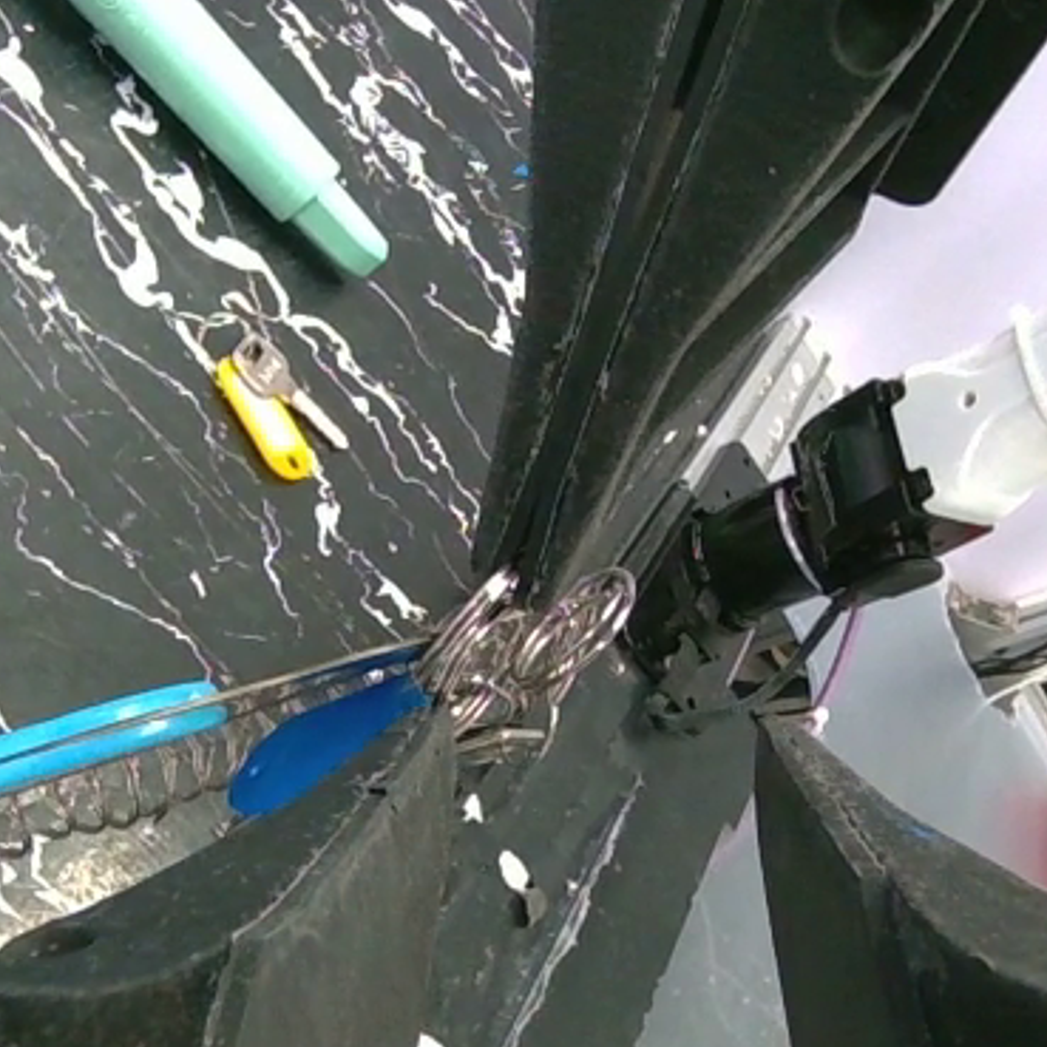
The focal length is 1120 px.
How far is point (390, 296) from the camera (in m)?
0.47
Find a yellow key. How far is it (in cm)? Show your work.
Position in the image: (273, 429)
Endpoints: (230, 359), (302, 478)
Size in the image = sqrt((302 - 230)^2 + (478 - 359)^2) = 139 px
Real size: about 4.8 cm
Depth = focal length * real size / size in the image = 1120 * 4.8 / 139 = 38.7 cm
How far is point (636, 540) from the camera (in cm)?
55.8
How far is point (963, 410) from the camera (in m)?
0.46
